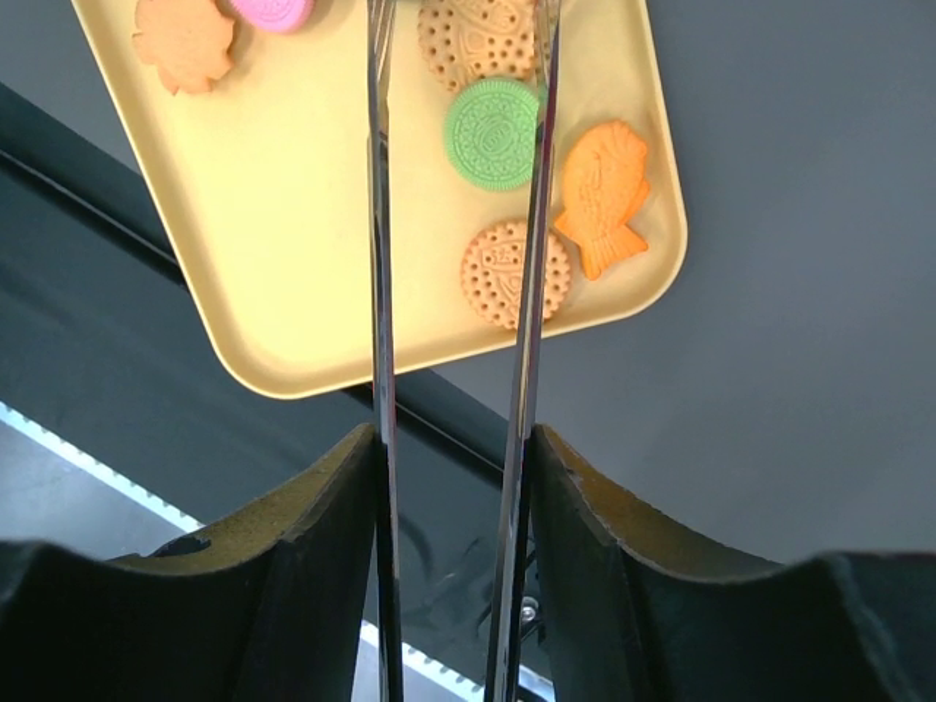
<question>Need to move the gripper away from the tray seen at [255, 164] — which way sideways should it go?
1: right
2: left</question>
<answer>1: right</answer>
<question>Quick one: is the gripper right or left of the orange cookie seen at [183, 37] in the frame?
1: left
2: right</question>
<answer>2: right</answer>
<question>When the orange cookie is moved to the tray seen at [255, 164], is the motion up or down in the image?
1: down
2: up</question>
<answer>1: down</answer>
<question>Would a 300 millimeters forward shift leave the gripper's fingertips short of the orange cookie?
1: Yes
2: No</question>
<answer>2: No</answer>
